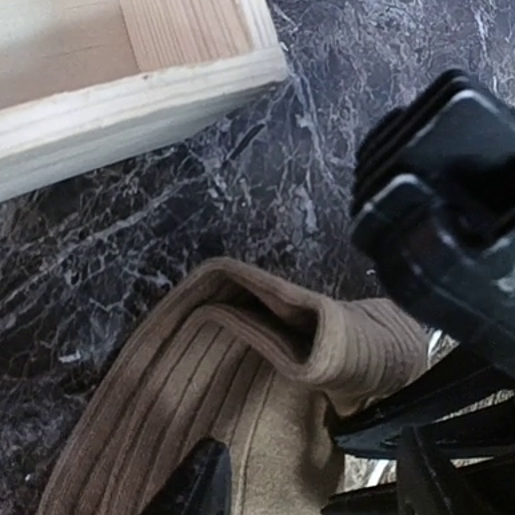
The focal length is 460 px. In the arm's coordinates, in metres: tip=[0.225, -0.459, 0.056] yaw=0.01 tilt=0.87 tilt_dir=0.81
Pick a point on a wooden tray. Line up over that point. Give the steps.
Wooden tray: pixel (72, 30)
Spot straight below the gripper: (236, 419)
Offset right in the image ~ -0.050 m
Offset up in the image ~ 0.104 m
Image right, in the arm's axes = (cos(yaw), sin(yaw)) = (cos(0.01), sin(0.01)) = (1.000, 0.010)
Image up, in the arm's axes = (-sin(yaw), cos(yaw)) = (-0.010, 1.000)
Move = offset right * image right + offset up * image up = -0.050 * (1.000, 0.010) + 0.104 * (-0.010, 1.000) = (-0.051, 0.103) m
New position = tip + move = (0.225, -0.459) + (-0.051, 0.103) = (0.174, -0.356) m
Length of the move = sqrt((-0.051)**2 + 0.103**2) = 0.115 m
Lined up before moving (within 0.02 m)? 0.115 >= 0.02, so no
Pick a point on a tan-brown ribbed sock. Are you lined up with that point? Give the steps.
Tan-brown ribbed sock: pixel (242, 358)
Spot straight below the gripper: (236, 419)
Offset right in the image ~ 0.002 m
Offset up in the image ~ 0.017 m
Image right, in the arm's axes = (cos(yaw), sin(yaw)) = (cos(0.01), sin(0.01)) = (1.000, 0.010)
Image up, in the arm's axes = (-sin(yaw), cos(yaw)) = (-0.010, 1.000)
Move = offset right * image right + offset up * image up = 0.002 * (1.000, 0.010) + 0.017 * (-0.010, 1.000) = (0.002, 0.017) m
New position = tip + move = (0.225, -0.459) + (0.002, 0.017) = (0.227, -0.442) m
Length of the move = sqrt(0.002**2 + 0.017**2) = 0.017 m
Lined up (within 0.02 m)? 0.017 < 0.02, so yes
